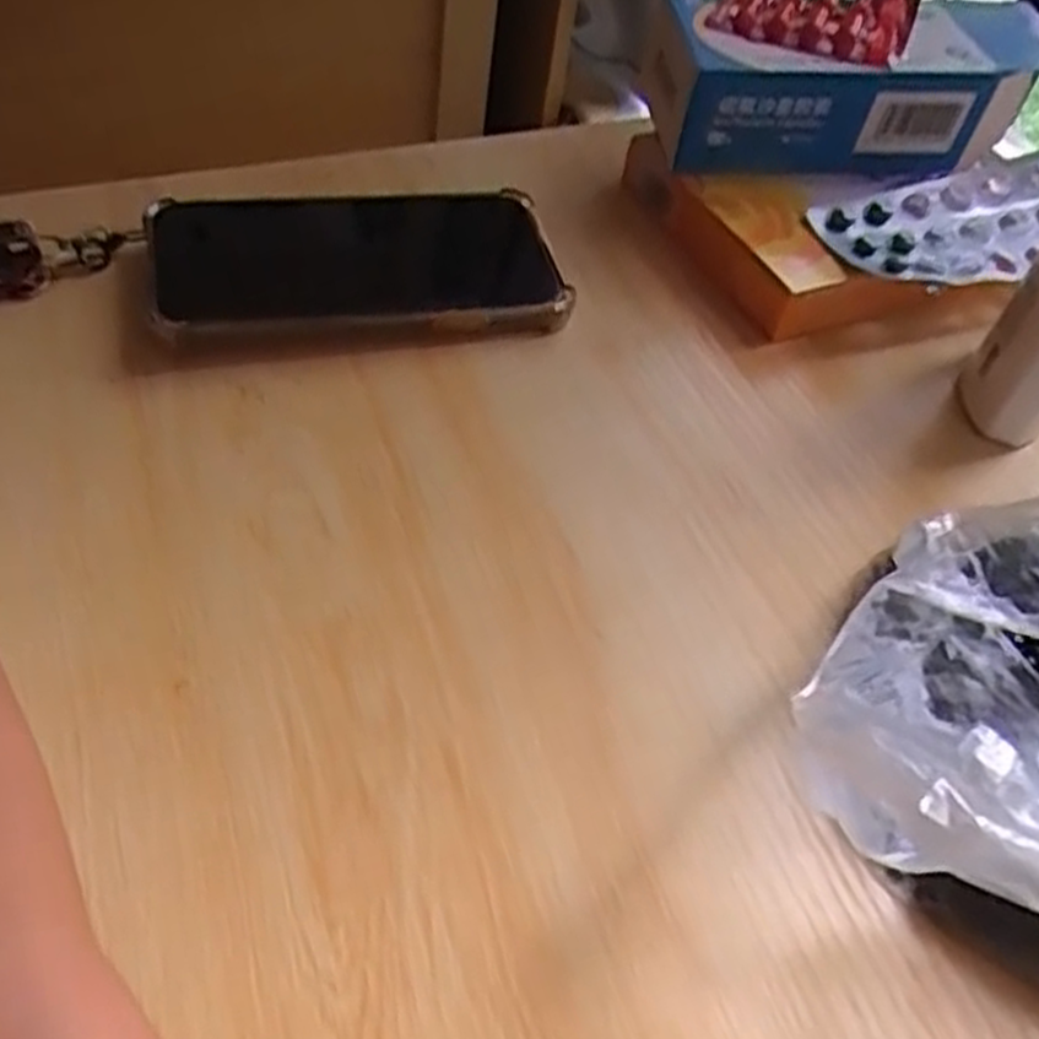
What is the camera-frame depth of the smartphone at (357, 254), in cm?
38.1
